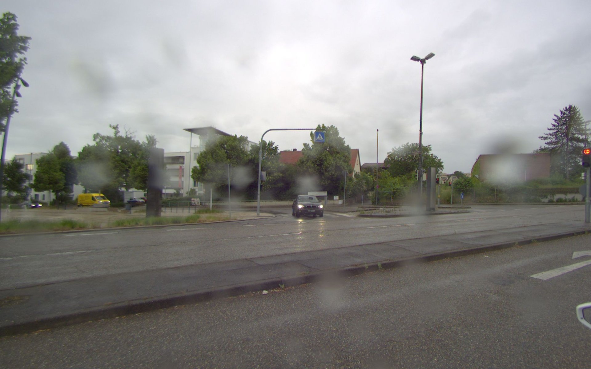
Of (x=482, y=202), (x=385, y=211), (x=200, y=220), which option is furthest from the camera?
(x=482, y=202)

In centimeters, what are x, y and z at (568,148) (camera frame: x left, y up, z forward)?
(-5668, 761, 6342)

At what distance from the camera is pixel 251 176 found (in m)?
48.1

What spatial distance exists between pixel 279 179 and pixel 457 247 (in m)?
41.8

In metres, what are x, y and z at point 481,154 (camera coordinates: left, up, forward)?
(-43.92, 7.41, 72.34)

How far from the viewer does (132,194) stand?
6592 cm

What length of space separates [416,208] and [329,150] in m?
24.7

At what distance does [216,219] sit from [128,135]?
54.3 metres

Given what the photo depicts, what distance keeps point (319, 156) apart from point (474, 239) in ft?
114

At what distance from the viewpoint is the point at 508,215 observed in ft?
55.5

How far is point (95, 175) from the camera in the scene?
113ft

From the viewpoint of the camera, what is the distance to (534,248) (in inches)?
300

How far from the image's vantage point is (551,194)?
38.2 meters

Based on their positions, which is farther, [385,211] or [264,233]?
[385,211]

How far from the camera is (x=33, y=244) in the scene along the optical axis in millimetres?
7694

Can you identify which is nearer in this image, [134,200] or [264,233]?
[264,233]

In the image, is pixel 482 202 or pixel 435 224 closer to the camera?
pixel 435 224

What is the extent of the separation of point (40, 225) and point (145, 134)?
2361 centimetres

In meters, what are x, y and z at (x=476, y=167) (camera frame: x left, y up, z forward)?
(-43.20, 4.38, 73.28)

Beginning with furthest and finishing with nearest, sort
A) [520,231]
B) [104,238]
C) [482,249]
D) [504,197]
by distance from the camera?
1. [504,197]
2. [520,231]
3. [104,238]
4. [482,249]

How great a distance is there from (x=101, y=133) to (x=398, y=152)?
6716cm

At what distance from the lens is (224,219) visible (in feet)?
48.8

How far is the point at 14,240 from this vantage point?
810 centimetres
